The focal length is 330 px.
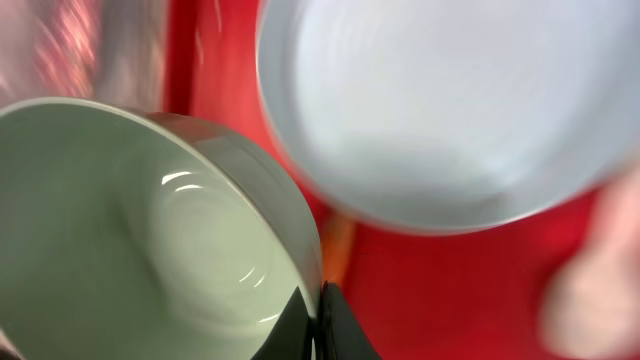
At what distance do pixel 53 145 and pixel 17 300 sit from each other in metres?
0.055

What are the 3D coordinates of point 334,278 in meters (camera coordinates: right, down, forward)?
(0.011, 0.059, 0.192)

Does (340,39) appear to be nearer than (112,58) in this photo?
Yes

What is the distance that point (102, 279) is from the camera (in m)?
0.129

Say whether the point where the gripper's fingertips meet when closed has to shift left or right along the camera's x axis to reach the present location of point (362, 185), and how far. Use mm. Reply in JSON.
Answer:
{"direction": "right", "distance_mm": 26}

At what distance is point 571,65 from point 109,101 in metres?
0.293

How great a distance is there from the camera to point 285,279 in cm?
12.5

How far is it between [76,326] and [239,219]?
0.073m

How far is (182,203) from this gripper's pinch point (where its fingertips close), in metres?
0.068

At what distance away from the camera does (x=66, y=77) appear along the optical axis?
24.8cm

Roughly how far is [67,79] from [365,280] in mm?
266

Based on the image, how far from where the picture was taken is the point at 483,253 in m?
0.163

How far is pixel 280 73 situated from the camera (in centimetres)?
18.9

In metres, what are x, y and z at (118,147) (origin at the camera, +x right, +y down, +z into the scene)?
(-0.072, -0.012, 0.118)

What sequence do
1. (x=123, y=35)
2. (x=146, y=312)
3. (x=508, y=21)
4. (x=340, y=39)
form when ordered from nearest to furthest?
(x=146, y=312)
(x=508, y=21)
(x=340, y=39)
(x=123, y=35)

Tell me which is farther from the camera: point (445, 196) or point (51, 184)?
point (445, 196)

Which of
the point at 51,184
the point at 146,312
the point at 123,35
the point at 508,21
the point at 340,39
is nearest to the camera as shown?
the point at 51,184

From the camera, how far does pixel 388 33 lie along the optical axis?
175mm

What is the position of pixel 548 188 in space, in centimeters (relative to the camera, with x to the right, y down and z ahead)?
(10.9, 0.4, 15.0)

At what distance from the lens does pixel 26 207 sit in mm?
111

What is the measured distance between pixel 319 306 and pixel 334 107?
132mm

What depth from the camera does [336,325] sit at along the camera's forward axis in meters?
0.066

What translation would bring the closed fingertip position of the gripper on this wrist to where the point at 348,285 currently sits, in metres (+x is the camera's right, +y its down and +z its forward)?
(0.019, 0.027, 0.095)

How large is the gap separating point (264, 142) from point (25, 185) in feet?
0.395

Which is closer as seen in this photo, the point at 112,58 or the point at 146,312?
the point at 146,312

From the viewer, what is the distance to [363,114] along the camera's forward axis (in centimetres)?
18.2

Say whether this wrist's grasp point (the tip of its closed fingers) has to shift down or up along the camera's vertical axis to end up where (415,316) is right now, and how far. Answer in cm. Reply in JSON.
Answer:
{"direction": "down", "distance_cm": 4.0}
